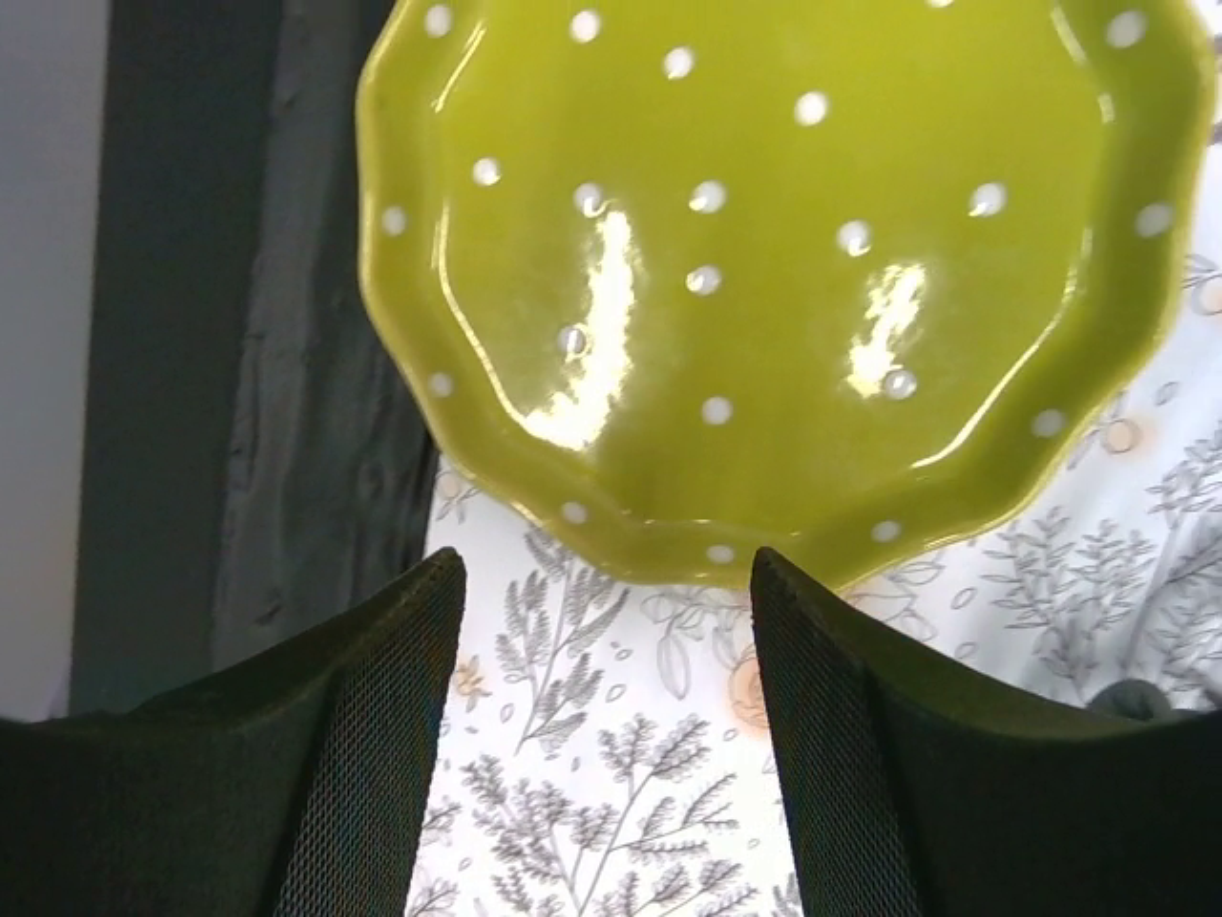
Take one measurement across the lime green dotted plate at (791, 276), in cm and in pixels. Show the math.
Actual size ~ 19.0 cm
Edges: (365, 292), (1173, 292)
Apparent size = 1173 - 365 = 808 px
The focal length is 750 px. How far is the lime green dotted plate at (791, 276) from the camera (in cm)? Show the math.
Distance = focal length * actual size / apparent size = 750 * 19.0 / 808 = 17.6 cm
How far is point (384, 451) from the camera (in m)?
0.230
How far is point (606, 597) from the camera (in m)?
0.225
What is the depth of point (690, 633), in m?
0.223
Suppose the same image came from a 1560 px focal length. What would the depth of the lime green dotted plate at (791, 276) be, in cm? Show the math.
Distance = focal length * actual size / apparent size = 1560 * 19.0 / 808 = 36.7 cm
